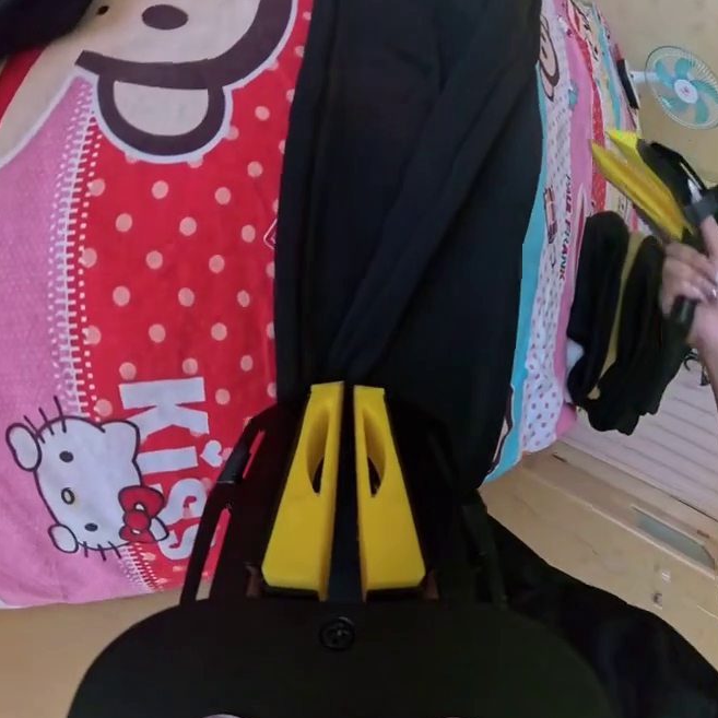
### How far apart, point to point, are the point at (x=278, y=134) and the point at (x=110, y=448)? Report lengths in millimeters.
Approx. 173 mm.

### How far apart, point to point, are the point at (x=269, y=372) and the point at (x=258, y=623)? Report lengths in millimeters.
Approx. 128 mm.

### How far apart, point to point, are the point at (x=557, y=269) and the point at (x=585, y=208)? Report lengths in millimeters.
Approx. 180 mm.

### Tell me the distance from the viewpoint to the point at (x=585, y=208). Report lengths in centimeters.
Approx. 43.7 cm.

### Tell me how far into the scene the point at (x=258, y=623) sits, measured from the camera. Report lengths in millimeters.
Approx. 41 mm.

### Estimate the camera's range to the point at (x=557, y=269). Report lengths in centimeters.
Approx. 40.5 cm.

